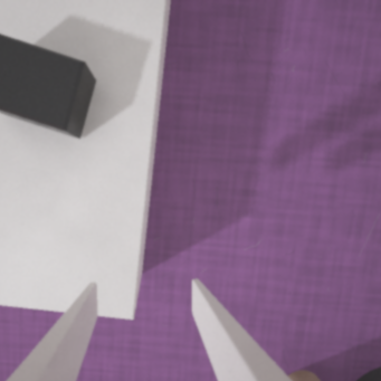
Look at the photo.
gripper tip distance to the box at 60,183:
2.9 inches.
